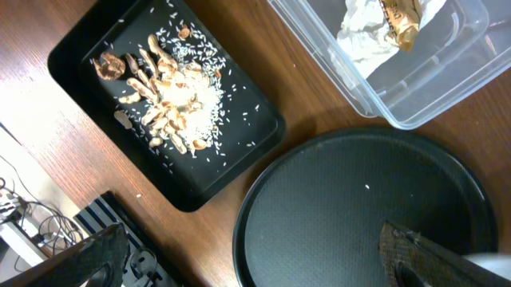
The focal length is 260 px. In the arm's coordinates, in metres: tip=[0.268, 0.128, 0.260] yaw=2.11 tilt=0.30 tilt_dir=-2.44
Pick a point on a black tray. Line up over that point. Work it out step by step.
Black tray: at (188, 180)
Where the gripper would land: (264, 138)
Offset right in the picture: about -0.109 m
Offset up in the picture: about -0.065 m
Picture right, in the arm's axes = (cos(yaw), sin(yaw)) = (cos(2.11), sin(2.11)) = (-0.513, 0.858)
Picture up, in the arm's axes = (-sin(yaw), cos(yaw)) = (-0.858, -0.513)
Move = offset right * picture right + offset up * picture up = -0.109 * (-0.513, 0.858) + (-0.065) * (-0.858, -0.513) = (0.112, -0.060) m
Goal = tip + move = (0.268, 0.128) + (0.112, -0.060) = (0.380, 0.068) m
Distance to move = sqrt(0.112^2 + (-0.060)^2) = 0.127 m
Lined up before the move (within 0.02 m)? 0.127 >= 0.02, so no
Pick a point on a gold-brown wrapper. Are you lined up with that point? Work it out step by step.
Gold-brown wrapper: at (409, 19)
Where the gripper would land: (264, 138)
Offset right in the picture: about 0.156 m
Offset up in the picture: about 0.142 m
Picture right, in the arm's axes = (cos(yaw), sin(yaw)) = (cos(2.11), sin(2.11)) = (-0.513, 0.858)
Picture up, in the arm's axes = (-sin(yaw), cos(yaw)) = (-0.858, -0.513)
Move = offset right * picture right + offset up * picture up = 0.156 * (-0.513, 0.858) + 0.142 * (-0.858, -0.513) = (-0.202, 0.061) m
Goal = tip + move = (0.268, 0.128) + (-0.202, 0.061) = (0.066, 0.189) m
Distance to move = sqrt((-0.202)^2 + 0.061^2) = 0.211 m
Lined up (within 0.02 m)? 0.211 >= 0.02, so no
